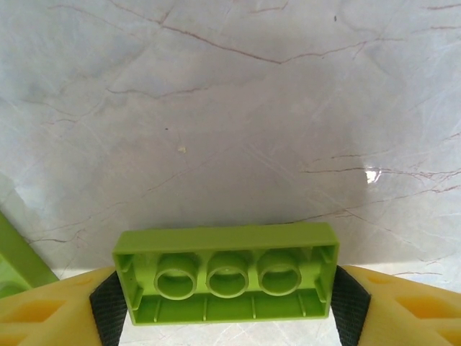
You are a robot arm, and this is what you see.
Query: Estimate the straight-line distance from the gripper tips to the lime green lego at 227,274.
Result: 0.5 cm
